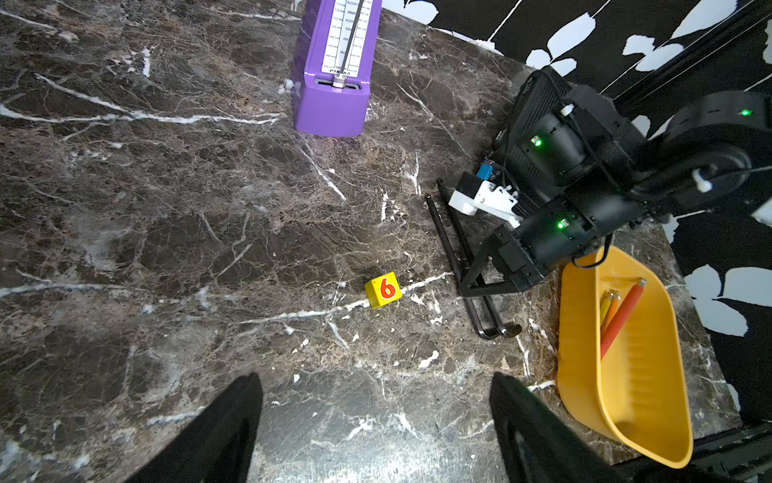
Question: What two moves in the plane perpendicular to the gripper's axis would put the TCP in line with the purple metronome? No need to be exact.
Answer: left: 5 centimeters, up: 12 centimeters

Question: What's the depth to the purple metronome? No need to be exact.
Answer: approximately 28 centimeters

